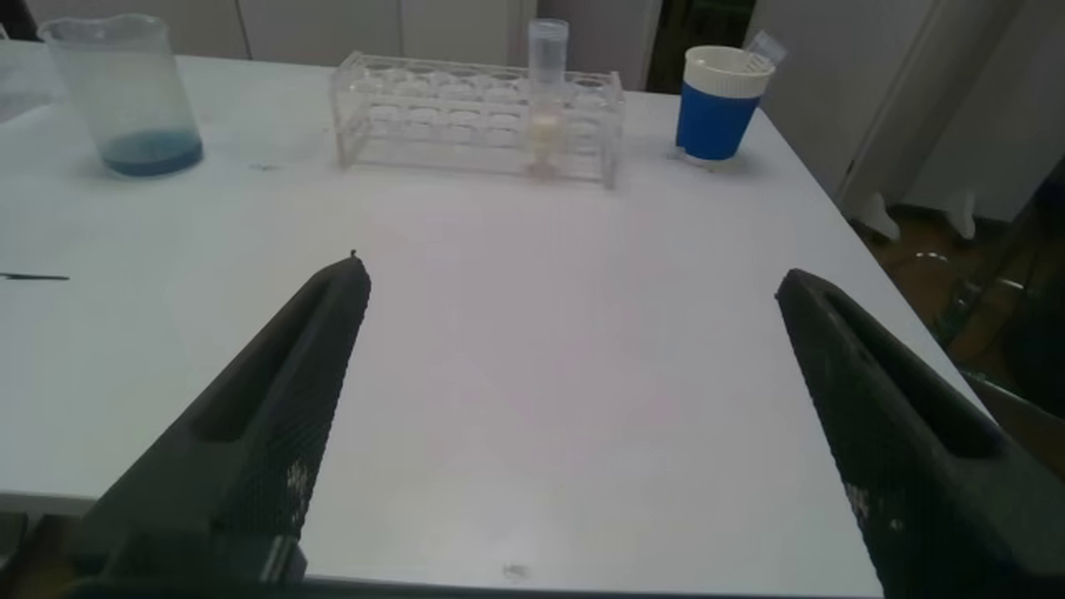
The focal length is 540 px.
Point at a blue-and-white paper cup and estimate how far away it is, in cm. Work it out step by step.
Position in the image: (726, 72)
Edges: (718, 159), (732, 47)
Size in the image = √((732 - 718)² + (159 - 47)²) = 113 px
True size ≈ 10.1 cm
Depth = focal length × true size / size in the image = 540 × 10.1 / 113 = 48.3 cm
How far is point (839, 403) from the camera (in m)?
0.092
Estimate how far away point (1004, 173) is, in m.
1.682
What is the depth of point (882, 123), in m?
1.438
